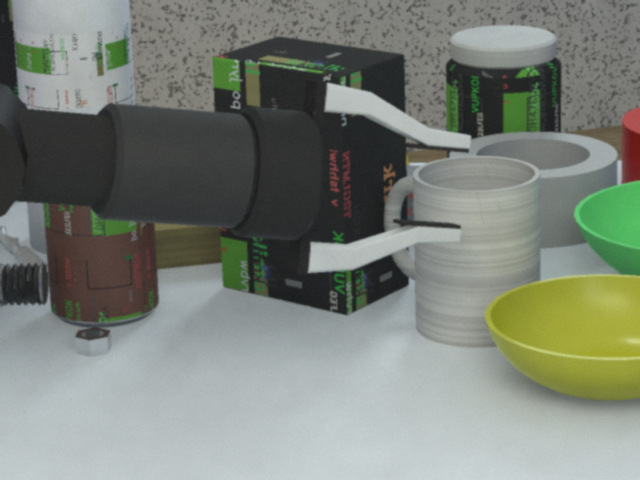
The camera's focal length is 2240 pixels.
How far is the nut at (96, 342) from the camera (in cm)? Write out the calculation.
Physical size ≈ 2.0 cm
Opposite edges: (75, 342), (110, 342)
Apparent size = 110 − 75 = 35 px
Depth = focal length × physical size / apparent size = 2240 × 2.0 / 35 = 128.0 cm
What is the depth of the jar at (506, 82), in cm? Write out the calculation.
Physical size ≈ 8.0 cm
Opposite edges: (446, 82), (560, 82)
Apparent size = 560 − 446 = 114 px
Depth = focal length × physical size / apparent size = 2240 × 8.0 / 114 = 157.2 cm
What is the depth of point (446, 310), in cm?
129.5
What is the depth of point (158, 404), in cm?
123.0
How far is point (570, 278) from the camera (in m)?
1.29
